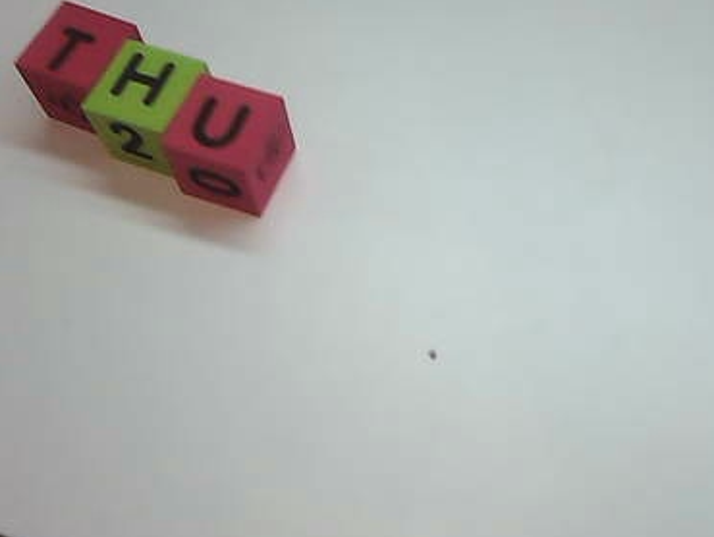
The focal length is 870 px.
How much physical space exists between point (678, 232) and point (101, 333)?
12.59 inches

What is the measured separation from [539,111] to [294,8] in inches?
6.84

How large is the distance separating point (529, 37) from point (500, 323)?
0.644ft

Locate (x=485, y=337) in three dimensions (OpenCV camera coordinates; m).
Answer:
(0.068, 0.036, 0.460)

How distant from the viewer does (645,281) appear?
1.532 feet

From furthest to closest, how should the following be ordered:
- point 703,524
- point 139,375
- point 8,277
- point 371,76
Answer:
point 371,76 → point 8,277 → point 139,375 → point 703,524

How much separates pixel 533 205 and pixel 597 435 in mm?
136

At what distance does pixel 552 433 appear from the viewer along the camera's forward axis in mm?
434

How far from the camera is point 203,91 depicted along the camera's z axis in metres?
0.485

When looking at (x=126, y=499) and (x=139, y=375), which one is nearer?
(x=126, y=499)

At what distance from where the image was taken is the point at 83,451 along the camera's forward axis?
17.77 inches

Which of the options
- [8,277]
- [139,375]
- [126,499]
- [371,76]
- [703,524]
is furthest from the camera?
[371,76]

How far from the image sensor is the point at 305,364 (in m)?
0.462

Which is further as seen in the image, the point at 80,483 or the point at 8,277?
the point at 8,277

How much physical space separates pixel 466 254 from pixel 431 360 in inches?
2.58

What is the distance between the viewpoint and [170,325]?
1.570 ft

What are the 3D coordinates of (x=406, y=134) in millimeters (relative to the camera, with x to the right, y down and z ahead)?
(29, -80, 523)

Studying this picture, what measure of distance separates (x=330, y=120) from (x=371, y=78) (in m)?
0.039

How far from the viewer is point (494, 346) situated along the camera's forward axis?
0.457 metres

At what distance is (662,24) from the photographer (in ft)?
1.787

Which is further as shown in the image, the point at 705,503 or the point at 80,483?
the point at 80,483

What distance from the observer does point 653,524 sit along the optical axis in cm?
41.0

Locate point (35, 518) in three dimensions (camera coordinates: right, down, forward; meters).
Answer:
(-0.156, 0.122, 0.438)
